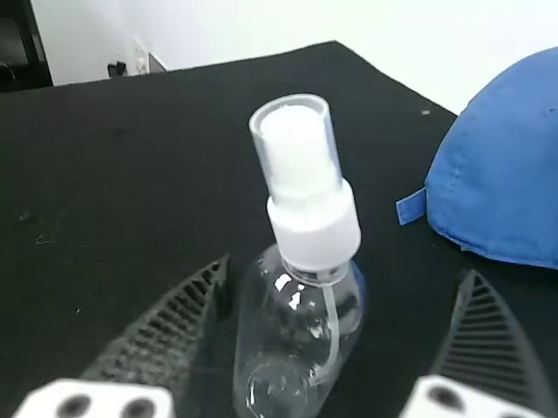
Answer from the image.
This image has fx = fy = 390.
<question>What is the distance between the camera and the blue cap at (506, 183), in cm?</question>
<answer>23.4 centimetres.</answer>
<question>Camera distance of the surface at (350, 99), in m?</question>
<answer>0.408 metres.</answer>
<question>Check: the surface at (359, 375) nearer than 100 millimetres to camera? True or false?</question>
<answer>False.</answer>
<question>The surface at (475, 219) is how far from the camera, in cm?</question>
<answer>24.6 centimetres.</answer>
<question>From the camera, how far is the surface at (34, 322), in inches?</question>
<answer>7.8 inches.</answer>
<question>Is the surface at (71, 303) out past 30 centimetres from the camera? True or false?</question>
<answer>False.</answer>
